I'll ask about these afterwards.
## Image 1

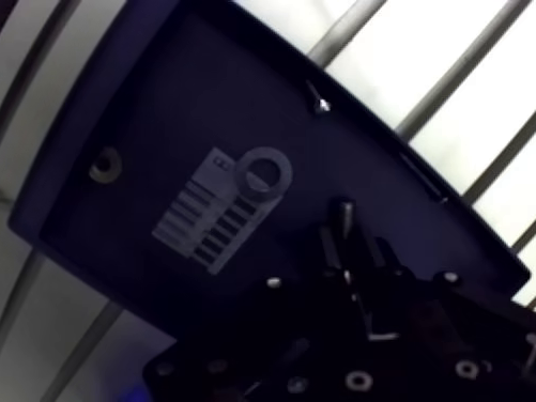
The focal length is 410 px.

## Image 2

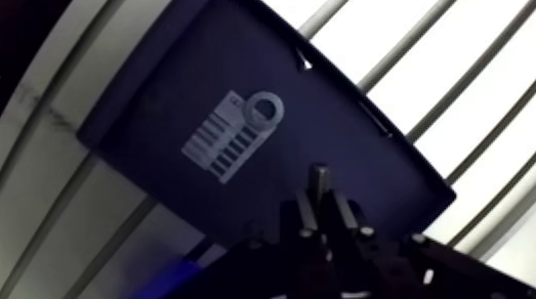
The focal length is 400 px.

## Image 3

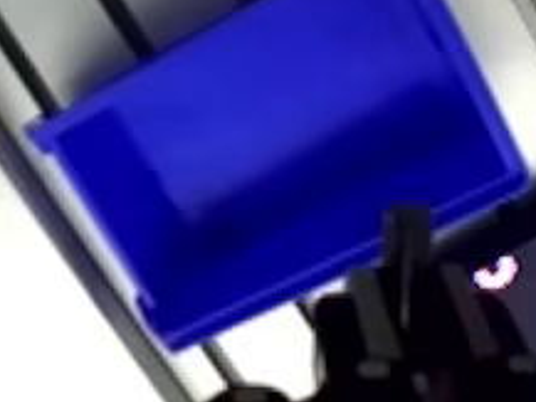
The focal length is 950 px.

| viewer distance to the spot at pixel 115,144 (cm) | 39.8 |
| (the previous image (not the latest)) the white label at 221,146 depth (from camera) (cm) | 24.1 |
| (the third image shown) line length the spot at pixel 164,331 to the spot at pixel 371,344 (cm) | 22.7 |
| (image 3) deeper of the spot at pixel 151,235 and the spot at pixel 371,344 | spot at pixel 151,235 |
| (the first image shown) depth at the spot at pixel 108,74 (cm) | 13.0 |
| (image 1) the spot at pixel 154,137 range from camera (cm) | 16.2 |
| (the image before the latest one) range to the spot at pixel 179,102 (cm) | 23.0 |
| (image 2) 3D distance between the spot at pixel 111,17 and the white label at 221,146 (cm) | 10.8 |
